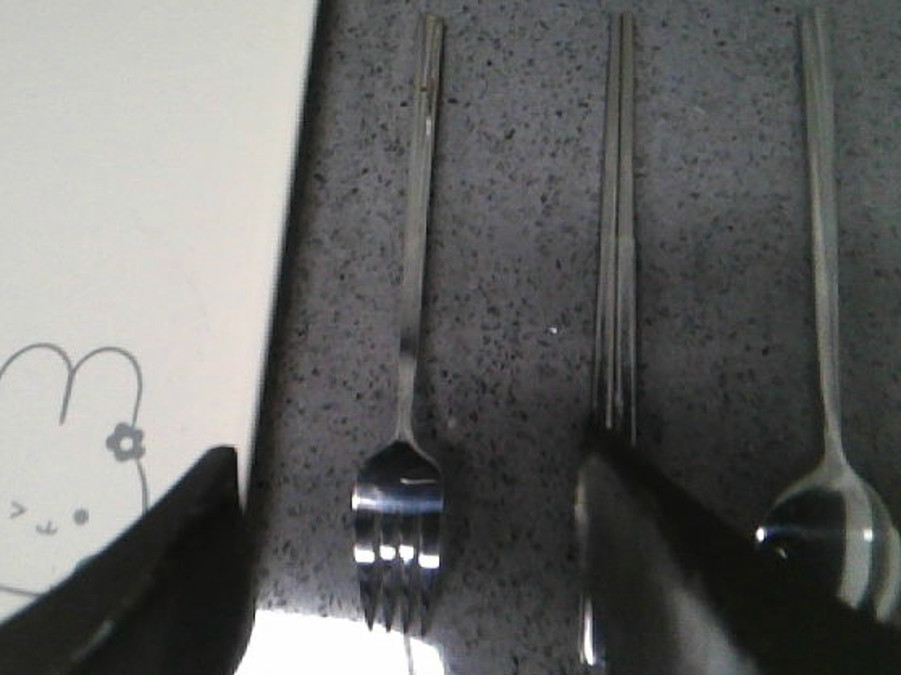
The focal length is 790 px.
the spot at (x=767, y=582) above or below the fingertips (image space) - below
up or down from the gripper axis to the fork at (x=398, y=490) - down
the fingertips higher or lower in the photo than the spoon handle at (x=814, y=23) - lower
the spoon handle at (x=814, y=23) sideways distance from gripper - 5.0 inches to the right
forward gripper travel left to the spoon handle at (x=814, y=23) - 6.5 inches
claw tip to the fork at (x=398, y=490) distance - 3.9 inches
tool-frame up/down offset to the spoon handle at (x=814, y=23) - 2.3 inches up
